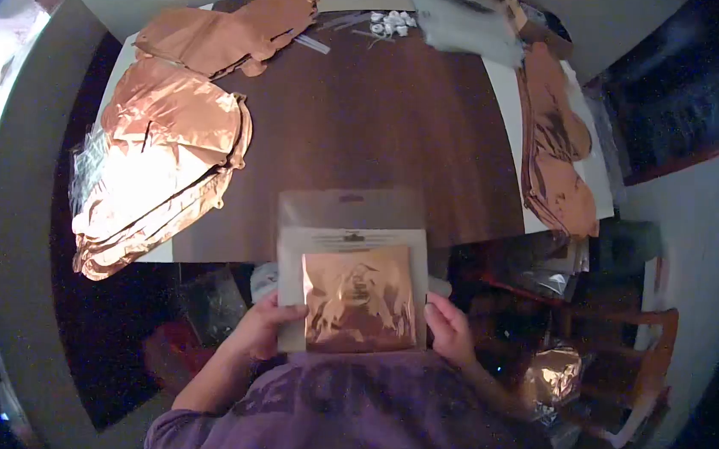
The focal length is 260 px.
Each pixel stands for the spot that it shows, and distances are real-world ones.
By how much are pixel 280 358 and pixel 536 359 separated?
90.7 cm

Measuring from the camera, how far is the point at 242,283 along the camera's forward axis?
31.0 cm

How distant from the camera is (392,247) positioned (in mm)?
341

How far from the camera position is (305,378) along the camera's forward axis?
0.27 m

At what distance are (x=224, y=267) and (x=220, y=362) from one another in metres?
0.13

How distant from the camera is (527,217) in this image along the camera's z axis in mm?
379

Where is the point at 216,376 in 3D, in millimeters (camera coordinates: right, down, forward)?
(-182, 203, 263)

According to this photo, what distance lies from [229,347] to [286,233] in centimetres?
17.0

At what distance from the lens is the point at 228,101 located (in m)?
0.34

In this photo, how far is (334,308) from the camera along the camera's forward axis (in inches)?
12.29

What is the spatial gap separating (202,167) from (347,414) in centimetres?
38.4

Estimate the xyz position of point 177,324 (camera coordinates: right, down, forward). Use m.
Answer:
(-0.249, 0.145, 0.281)

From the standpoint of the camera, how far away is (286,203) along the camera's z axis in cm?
34.6

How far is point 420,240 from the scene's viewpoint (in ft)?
1.14

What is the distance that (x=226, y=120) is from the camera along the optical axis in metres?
0.34

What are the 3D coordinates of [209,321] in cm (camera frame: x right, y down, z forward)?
(-19.6, 13.3, 29.0)
